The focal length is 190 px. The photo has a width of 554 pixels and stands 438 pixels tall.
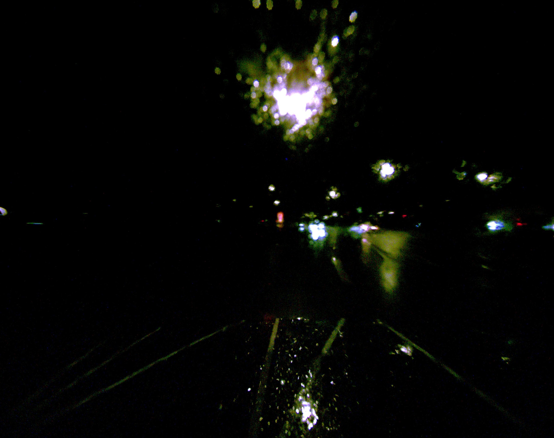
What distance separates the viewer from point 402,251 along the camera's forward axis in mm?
9812

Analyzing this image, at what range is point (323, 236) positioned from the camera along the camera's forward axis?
21.0 metres

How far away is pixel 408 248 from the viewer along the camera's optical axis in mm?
11097

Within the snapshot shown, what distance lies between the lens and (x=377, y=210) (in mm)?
35704

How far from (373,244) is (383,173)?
89.3ft

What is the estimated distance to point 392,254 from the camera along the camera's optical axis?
9204 mm

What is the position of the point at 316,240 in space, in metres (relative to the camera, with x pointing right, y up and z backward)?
(3.13, -1.57, -15.65)

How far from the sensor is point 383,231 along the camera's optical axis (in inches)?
1049

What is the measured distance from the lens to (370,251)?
10.1 metres

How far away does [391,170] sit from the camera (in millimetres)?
33539

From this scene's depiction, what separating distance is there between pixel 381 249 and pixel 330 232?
15375mm

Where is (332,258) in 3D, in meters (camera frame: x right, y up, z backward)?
(2.39, -1.60, -8.47)

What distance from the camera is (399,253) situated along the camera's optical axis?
367 inches

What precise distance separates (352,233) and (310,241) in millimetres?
13143

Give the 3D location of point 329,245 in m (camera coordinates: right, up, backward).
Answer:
(3.35, -1.59, -12.65)
